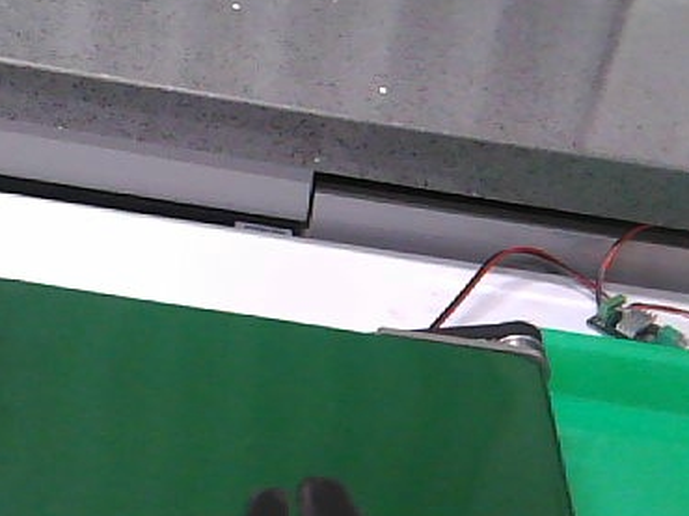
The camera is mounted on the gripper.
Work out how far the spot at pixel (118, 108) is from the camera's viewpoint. 54.5 cm or so.
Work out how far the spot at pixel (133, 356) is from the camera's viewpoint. 37.8 cm or so.
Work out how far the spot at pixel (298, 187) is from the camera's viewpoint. 59.0 cm or so.
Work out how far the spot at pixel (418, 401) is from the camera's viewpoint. 38.2 cm or so.
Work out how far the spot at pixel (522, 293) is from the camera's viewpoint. 58.6 cm or so.
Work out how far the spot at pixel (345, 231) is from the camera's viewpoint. 60.7 cm or so.
